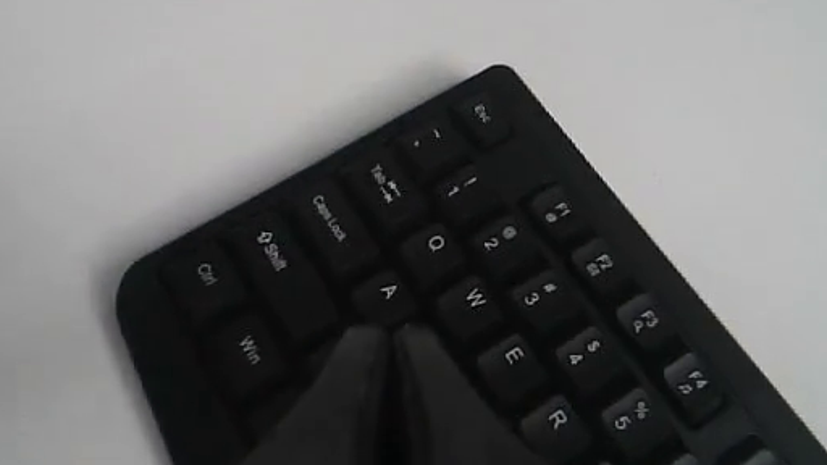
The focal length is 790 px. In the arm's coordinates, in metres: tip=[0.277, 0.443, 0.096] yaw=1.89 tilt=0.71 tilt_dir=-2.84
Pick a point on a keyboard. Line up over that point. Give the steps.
Keyboard: pixel (461, 220)
Going straight down, the gripper lands at: (368, 461)
Offset right in the image ~ 0.025 m
Offset up in the image ~ 0.066 m
Image right, in the arm's axes = (cos(yaw), sin(yaw)) = (cos(1.89), sin(1.89)) = (-0.314, 0.949)
Image up, in the arm's axes = (-sin(yaw), cos(yaw)) = (-0.949, -0.314)
Move = offset right * image right + offset up * image up = 0.025 * (-0.314, 0.949) + 0.066 * (-0.949, -0.314) = (-0.070, 0.003) m
Target = tip + move = (0.277, 0.443) + (-0.070, 0.003) = (0.207, 0.446) m
Length of the move = sqrt((-0.070)**2 + 0.003**2) = 0.070 m
Lined up before the move (within 0.02 m)? 0.070 >= 0.02, so no
